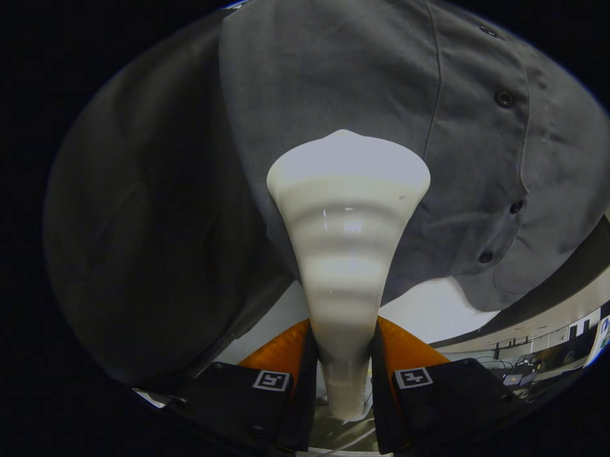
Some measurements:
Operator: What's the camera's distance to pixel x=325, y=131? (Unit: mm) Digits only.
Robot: 137
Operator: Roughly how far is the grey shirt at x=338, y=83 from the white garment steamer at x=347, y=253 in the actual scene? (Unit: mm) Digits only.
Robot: 130
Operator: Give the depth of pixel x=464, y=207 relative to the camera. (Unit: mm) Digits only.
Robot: 138
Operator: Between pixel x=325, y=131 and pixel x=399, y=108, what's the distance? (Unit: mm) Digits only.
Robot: 57
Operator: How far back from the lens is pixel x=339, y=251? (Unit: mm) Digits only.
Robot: 110
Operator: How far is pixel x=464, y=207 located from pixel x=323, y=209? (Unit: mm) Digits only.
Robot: 126
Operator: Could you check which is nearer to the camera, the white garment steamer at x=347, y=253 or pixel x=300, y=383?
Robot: pixel x=300, y=383
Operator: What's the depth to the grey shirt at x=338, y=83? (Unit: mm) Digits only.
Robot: 107
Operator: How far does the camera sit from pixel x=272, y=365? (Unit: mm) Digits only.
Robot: 81
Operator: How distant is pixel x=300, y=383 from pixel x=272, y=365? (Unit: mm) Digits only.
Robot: 20
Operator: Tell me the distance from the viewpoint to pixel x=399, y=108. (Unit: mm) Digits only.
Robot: 108
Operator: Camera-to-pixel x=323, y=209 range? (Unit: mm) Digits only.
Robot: 114
